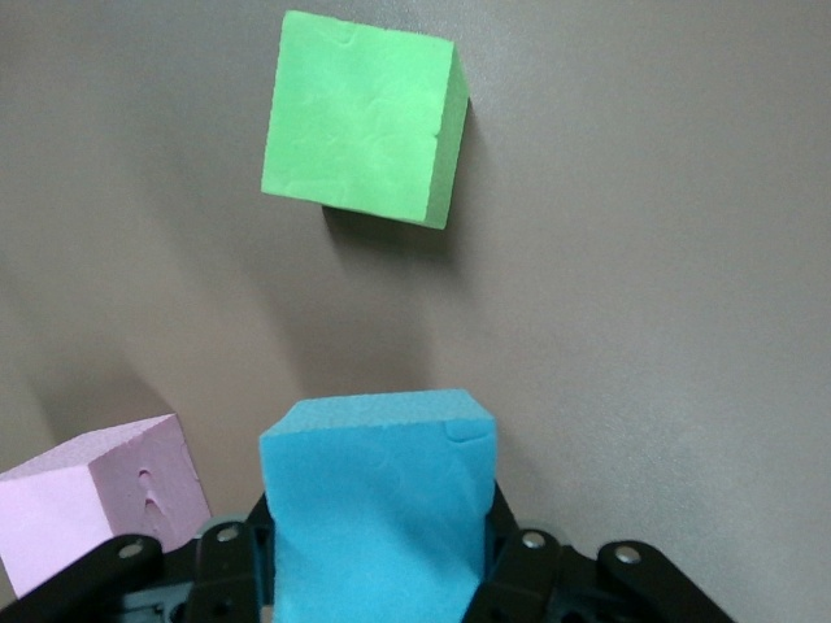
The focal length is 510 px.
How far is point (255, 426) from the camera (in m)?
0.258
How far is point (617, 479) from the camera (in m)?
0.235
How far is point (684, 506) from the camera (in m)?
0.232
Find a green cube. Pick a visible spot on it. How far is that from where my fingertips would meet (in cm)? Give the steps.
Where the fingertips would meet: at (388, 507), depth ≈ 16.4 cm
Green cube: at (365, 120), depth ≈ 16.9 cm
Ahead = object depth − fingertip depth = 16.9 − 16.4 = 0.5 cm
Right of the fingertips ≈ -0.8 cm
Down from the fingertips ≈ -12.8 cm
Straight-line distance = √(ahead² + right² + down²) = √(0.5² + (-0.8)² + (-12.8)²) = 12.8 cm
